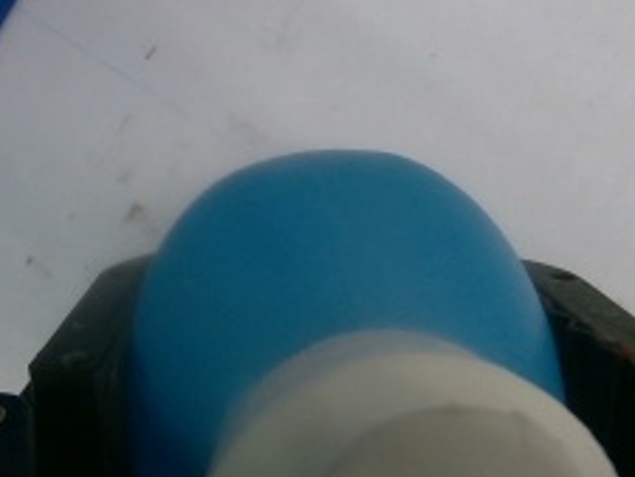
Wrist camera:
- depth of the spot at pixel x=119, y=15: 23 centimetres
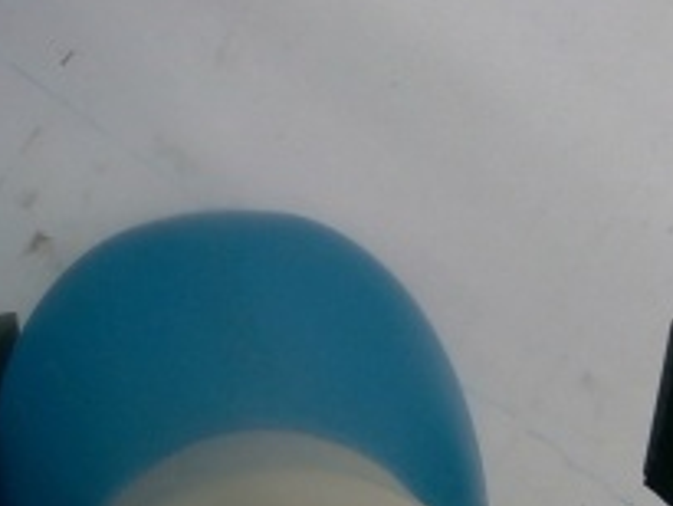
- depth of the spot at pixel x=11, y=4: 22 centimetres
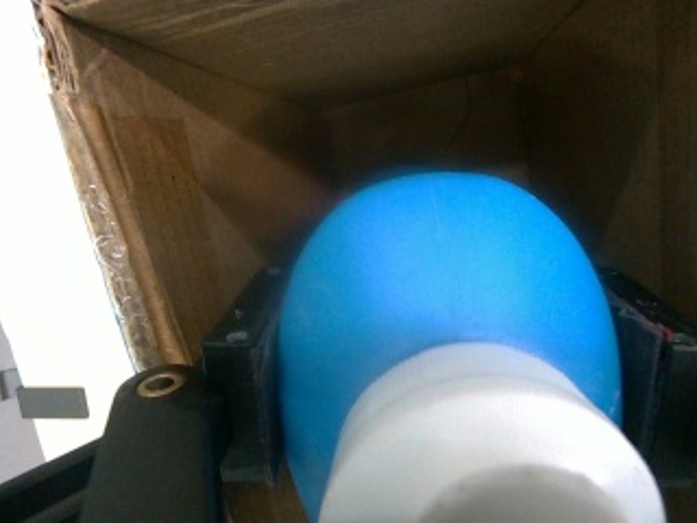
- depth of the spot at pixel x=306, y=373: 8 centimetres
